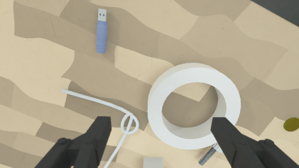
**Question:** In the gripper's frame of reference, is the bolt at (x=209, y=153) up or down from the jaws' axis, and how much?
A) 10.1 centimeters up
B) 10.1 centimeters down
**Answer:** B) 10.1 centimeters down

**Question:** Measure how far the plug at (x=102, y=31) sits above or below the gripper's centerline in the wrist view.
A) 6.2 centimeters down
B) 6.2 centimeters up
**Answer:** B) 6.2 centimeters up

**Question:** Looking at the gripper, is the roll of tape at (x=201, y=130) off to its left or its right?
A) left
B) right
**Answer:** B) right

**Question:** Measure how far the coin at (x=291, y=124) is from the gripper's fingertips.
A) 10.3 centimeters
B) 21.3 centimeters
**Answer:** B) 21.3 centimeters

